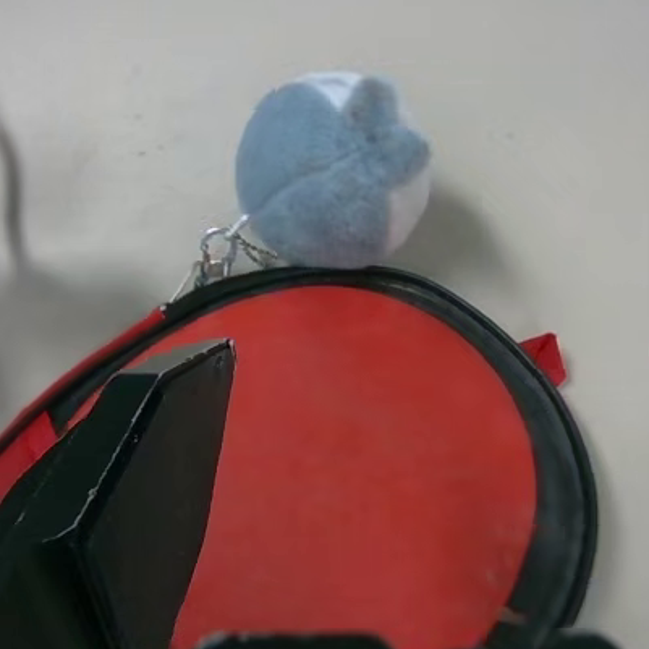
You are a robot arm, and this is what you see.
Measured across, the small grey-and-white plush toy @ (330, 162) comes to 70 mm.
The camera sees the small grey-and-white plush toy @ (330, 162) at a depth of 214 mm.
